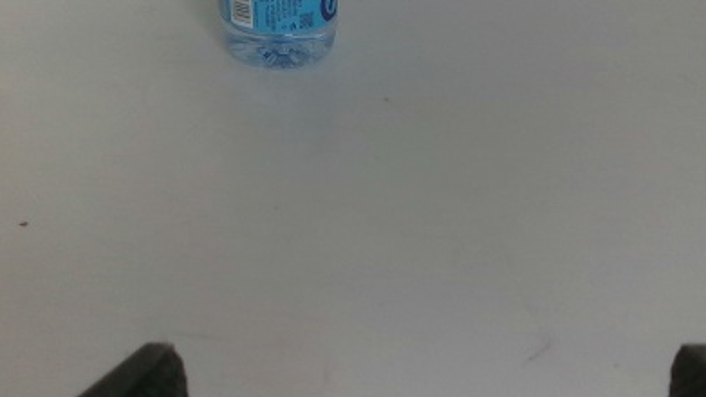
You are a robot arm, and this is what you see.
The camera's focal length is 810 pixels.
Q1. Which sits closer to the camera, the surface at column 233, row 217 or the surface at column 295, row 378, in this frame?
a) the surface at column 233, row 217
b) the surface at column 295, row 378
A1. b)

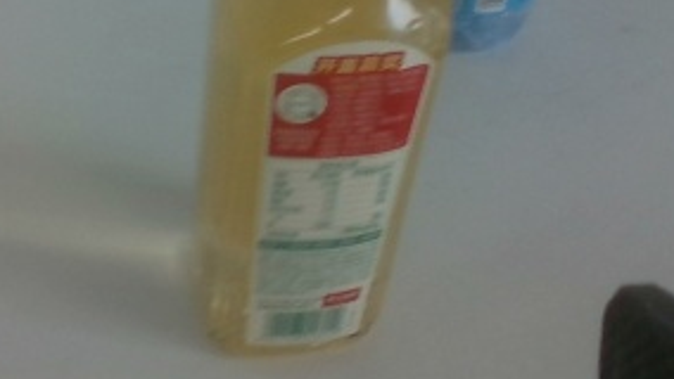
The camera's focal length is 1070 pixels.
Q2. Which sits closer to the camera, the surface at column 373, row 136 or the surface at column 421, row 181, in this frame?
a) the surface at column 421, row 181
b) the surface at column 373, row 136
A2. b)

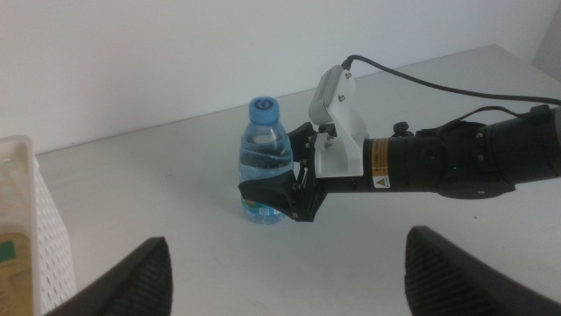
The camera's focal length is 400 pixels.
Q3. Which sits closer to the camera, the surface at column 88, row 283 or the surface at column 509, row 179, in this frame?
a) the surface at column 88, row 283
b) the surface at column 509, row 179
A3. b)

